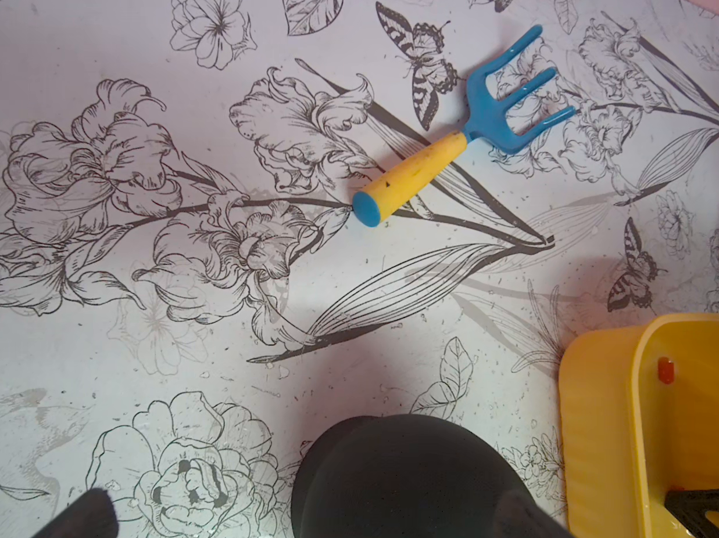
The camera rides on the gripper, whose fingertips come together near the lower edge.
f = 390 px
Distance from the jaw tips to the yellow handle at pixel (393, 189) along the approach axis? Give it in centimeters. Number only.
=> 19.8
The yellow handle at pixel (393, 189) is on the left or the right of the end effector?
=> right
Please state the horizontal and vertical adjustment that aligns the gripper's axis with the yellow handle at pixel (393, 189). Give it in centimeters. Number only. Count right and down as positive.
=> 5.8, -2.9
